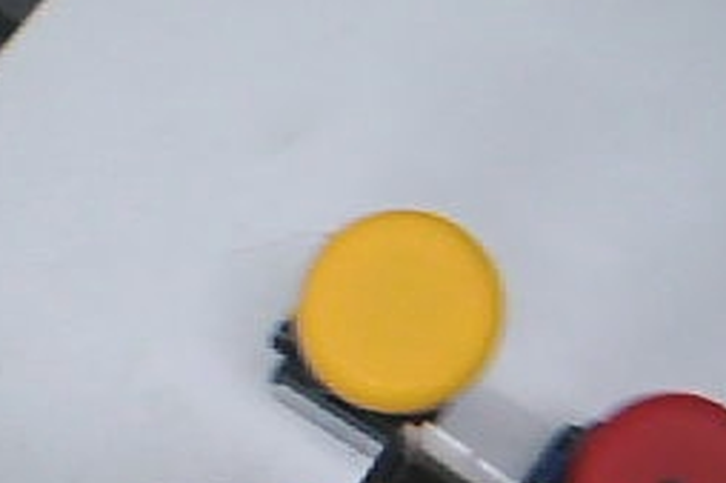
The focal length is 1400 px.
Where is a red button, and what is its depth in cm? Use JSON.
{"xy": [661, 438], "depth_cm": 25.1}
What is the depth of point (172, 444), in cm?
31.3
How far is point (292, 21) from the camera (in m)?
0.341
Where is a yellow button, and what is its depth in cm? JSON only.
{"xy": [401, 292], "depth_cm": 25.1}
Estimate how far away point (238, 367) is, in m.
0.319
